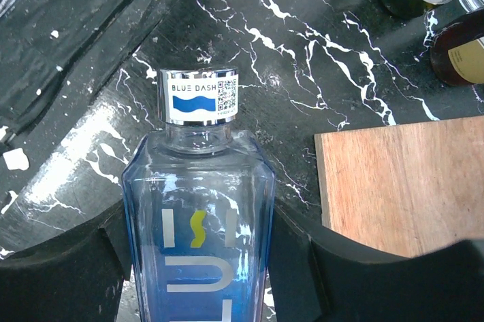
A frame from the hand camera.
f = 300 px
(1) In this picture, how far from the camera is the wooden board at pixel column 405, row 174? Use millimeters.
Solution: About 302 mm.
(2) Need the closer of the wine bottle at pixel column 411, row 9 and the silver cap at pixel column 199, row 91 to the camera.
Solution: The silver cap, by the look of it.
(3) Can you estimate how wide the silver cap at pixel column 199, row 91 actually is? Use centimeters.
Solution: Something like 2.0 cm.
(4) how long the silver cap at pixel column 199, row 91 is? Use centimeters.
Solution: 3.1 cm.
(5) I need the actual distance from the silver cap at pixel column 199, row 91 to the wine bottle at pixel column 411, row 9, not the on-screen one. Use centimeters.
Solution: About 31.4 cm.
